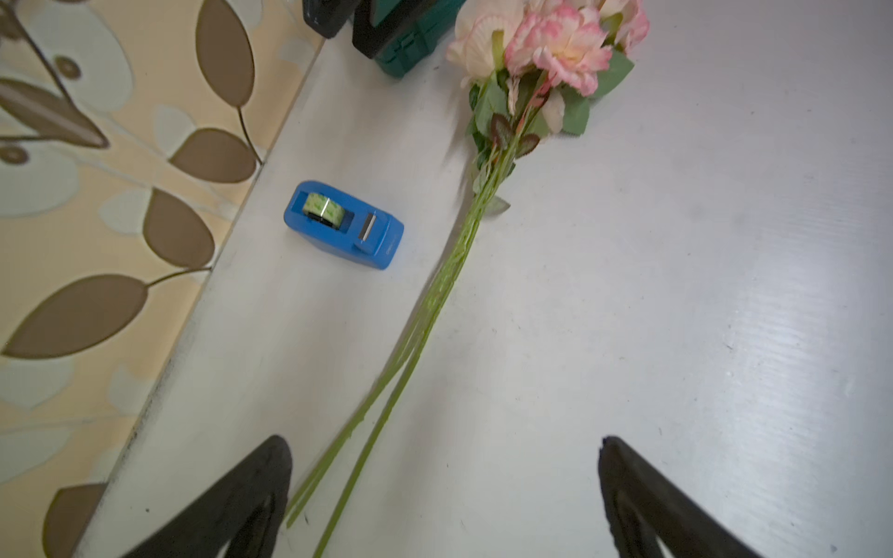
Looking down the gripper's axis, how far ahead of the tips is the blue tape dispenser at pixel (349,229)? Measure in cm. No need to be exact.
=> 23
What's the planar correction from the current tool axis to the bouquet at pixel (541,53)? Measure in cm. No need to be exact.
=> 7 to the right, then 12 up
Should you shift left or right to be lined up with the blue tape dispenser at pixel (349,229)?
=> left
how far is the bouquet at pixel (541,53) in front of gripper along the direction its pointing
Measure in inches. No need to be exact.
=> 8
